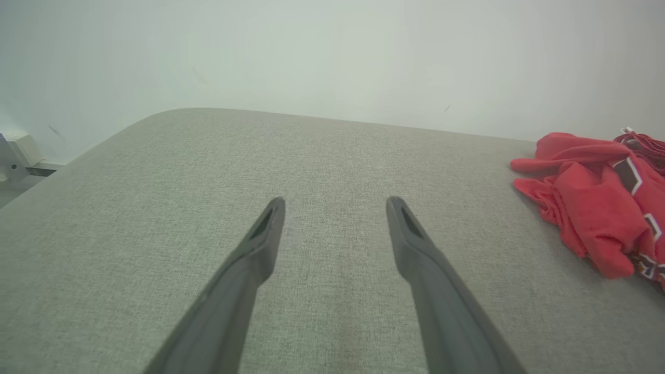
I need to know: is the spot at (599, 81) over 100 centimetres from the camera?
No.
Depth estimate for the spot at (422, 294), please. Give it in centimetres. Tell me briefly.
From the viewpoint of this photo, the spot at (422, 294) is 8 centimetres away.
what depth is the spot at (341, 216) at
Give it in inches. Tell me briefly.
The distance from the camera to the spot at (341, 216) is 9 inches.
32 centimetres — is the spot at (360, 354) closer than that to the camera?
Yes.
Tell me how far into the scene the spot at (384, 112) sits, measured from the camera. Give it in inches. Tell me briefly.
The spot at (384, 112) appears at a camera distance of 24 inches.
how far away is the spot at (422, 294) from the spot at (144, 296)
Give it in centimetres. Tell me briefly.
From the spot at (144, 296) to the spot at (422, 294) it is 19 centimetres.
